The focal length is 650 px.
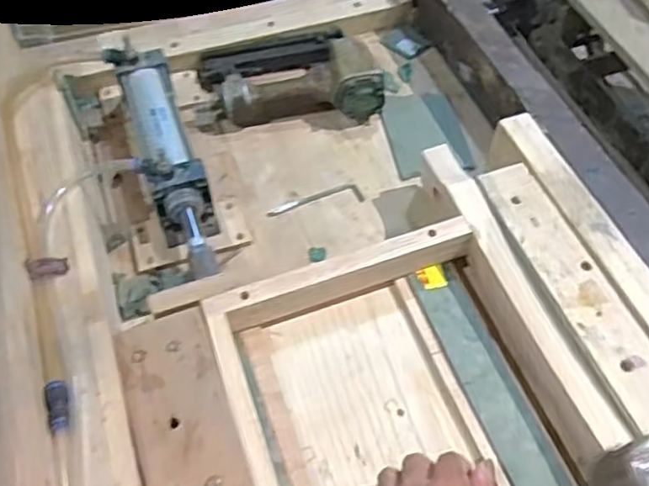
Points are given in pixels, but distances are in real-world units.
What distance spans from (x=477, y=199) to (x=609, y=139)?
0.927ft

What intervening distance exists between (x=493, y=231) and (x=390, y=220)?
134mm

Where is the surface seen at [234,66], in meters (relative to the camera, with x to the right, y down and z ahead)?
(-0.116, -0.228, 0.838)

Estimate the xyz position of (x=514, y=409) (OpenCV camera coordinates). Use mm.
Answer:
(171, 150, 582)

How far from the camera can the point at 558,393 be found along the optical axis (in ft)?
1.867

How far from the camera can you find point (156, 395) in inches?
21.23

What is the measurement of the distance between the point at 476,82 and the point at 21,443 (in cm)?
64.7

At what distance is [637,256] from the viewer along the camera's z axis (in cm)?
61.1

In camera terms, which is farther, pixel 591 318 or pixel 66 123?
pixel 66 123

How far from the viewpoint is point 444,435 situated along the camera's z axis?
0.577m

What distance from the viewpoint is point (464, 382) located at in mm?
597

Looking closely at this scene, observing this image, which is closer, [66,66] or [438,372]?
[438,372]

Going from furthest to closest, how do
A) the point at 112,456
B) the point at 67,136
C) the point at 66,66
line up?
1. the point at 66,66
2. the point at 67,136
3. the point at 112,456

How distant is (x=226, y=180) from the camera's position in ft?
2.506

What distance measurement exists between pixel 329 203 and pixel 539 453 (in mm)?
345

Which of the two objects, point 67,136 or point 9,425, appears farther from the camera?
point 67,136

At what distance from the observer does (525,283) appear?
60.5 centimetres

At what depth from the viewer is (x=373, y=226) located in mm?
727

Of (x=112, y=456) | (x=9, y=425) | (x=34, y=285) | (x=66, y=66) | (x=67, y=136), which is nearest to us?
(x=9, y=425)

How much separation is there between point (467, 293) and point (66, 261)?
388 millimetres

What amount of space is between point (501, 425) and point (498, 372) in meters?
0.050

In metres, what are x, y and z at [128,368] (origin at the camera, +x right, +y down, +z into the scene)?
(-0.166, 0.106, 0.553)

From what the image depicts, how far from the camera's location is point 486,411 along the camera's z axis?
0.582 meters
